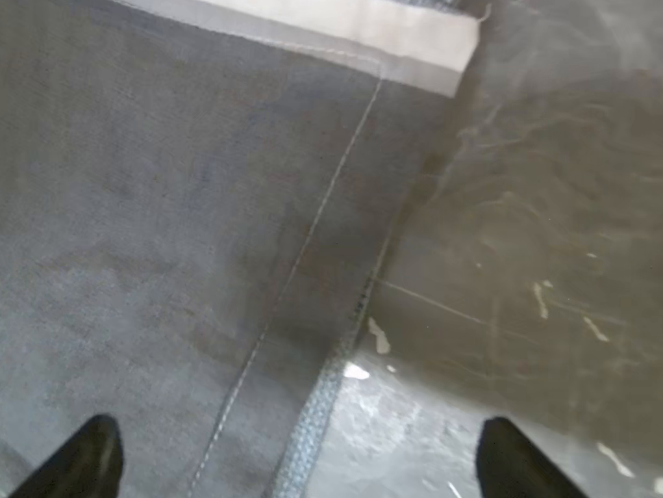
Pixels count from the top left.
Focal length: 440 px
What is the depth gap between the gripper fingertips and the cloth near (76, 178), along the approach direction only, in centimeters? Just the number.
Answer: 6.6
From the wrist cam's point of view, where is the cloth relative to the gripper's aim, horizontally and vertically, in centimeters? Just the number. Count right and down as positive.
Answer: (-7.0, -2.8)
